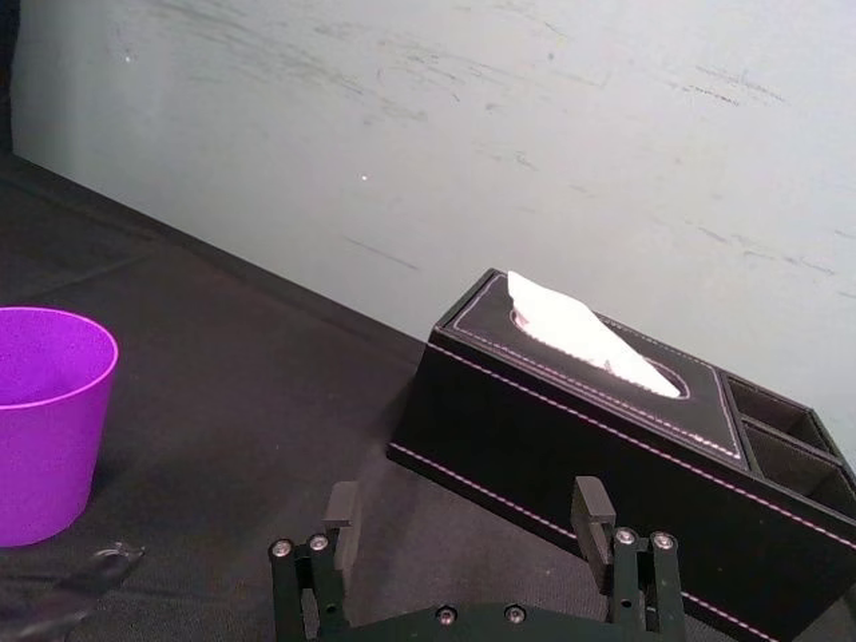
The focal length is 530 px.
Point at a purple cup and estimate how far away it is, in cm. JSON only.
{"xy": [58, 355], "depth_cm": 22.6}
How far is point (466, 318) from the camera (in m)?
0.299
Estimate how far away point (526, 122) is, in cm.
60.3
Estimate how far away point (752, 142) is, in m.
0.536
